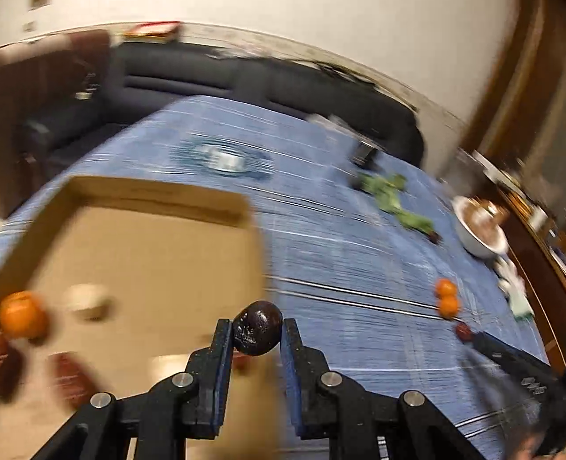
### Looking at this photo, what's the depth of pixel (405, 64)? Measure in cm. Answer in JSON.
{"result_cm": 125.6}

### Looking at this photo, what's the depth of pixel (467, 131)? Measure in cm. Answer in JSON.
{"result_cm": 119.1}

### Looking at this photo, what's the depth of pixel (381, 422)? Measure in cm. Answer in JSON.
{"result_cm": 6.0}

### Looking at this photo, what's the depth of pixel (369, 158)? Measure in cm. Answer in JSON.
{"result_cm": 54.2}

### Looking at this photo, what's the depth of pixel (57, 132)? Measure in cm. Answer in JSON.
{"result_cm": 86.1}

### Looking at this photo, what's the depth of pixel (344, 173)? Measure in cm. Answer in JSON.
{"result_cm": 49.8}

### What depth would a depth sensor at the camera report for pixel (279, 230)? Measure in cm. Answer in JSON.
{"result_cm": 31.1}

### dist pixel (467, 131) to pixel (344, 173)? Measure in cm. Answer in JSON.
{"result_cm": 124.1}

